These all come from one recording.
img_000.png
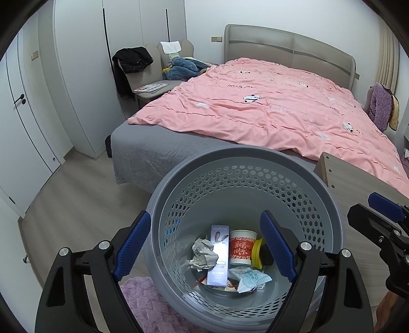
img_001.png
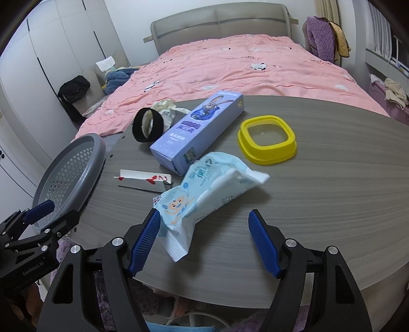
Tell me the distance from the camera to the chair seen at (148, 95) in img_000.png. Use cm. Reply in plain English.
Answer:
Estimated at 108.2 centimeters.
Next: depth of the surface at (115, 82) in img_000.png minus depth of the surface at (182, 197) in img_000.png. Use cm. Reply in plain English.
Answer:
88.9 centimeters farther.
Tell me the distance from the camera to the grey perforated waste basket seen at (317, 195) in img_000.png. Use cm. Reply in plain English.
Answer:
Approximately 19.8 centimeters.
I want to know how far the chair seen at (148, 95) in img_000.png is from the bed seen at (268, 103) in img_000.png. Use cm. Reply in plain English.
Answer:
Best guess: 91.5 centimeters.
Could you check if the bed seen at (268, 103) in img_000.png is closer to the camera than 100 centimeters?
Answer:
Yes
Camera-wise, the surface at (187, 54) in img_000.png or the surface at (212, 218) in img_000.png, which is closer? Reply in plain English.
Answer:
The surface at (212, 218) in img_000.png sits closer.
